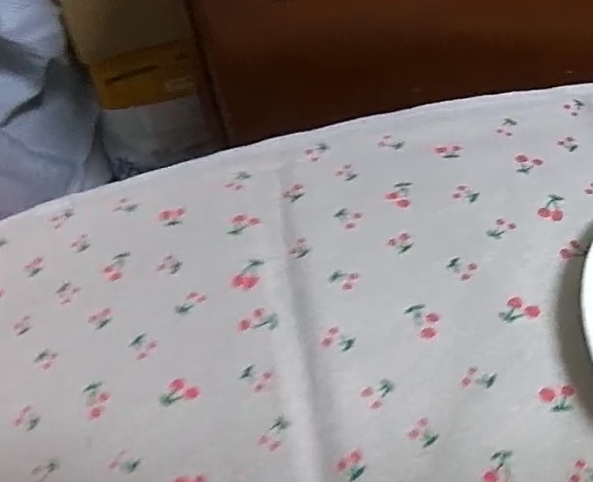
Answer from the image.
Between point (345, 135) and point (212, 464), the more distant from the lens is point (345, 135).
Depth comparison of point (213, 87) and point (363, 248): the farther is point (213, 87).
The estimated depth of point (178, 371) from the camera is 28.4 cm.
The camera depth at point (11, 406) is 28.9 cm.
From where the picture was taken, point (259, 21) is about 39.7 cm away.
